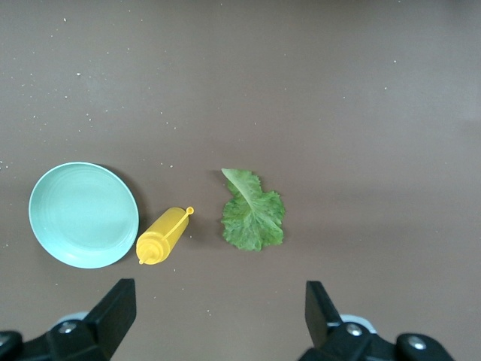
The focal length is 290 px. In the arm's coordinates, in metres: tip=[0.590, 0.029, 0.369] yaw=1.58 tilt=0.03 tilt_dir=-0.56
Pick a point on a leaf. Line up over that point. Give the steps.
Leaf: at (252, 217)
Going straight down, the gripper lands at: (237, 188)
Gap right in the image ≈ 0.026 m
Gap up in the image ≈ -0.057 m
Image right, in the arm's axes = (cos(yaw), sin(yaw)) = (cos(1.58), sin(1.58)) = (-0.009, 1.000)
Image up, in the arm's axes = (-sin(yaw), cos(yaw)) = (-1.000, -0.009)
Move = gap right · image right + gap up · image up = 0.026 · (-0.009, 1.000) + (-0.057) · (-1.000, -0.009) = (0.057, 0.027) m
Goal = tip + move = (0.590, 0.029) + (0.057, 0.027) = (0.647, 0.056) m
Length of the move = √(0.057² + 0.027²) = 0.063 m
Lined up already (within 0.02 m)? 0.063 ≥ 0.02, so no
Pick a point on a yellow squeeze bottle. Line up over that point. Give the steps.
Yellow squeeze bottle: at (155, 244)
Going straight down, the gripper lands at: (237, 188)
Gap right in the image ≈ -0.109 m
Gap up in the image ≈ -0.055 m
Image right, in the arm's axes = (cos(yaw), sin(yaw)) = (cos(1.58), sin(1.58)) = (-0.009, 1.000)
Image up, in the arm's axes = (-sin(yaw), cos(yaw)) = (-1.000, -0.009)
Move = gap right · image right + gap up · image up = -0.109 · (-0.009, 1.000) + (-0.055) · (-1.000, -0.009) = (0.056, -0.109) m
Goal = tip + move = (0.590, 0.029) + (0.056, -0.109) = (0.646, -0.080) m
Length of the move = √(0.056² + (-0.109)²) = 0.123 m
Lined up already (within 0.02 m)? 0.123 ≥ 0.02, so no
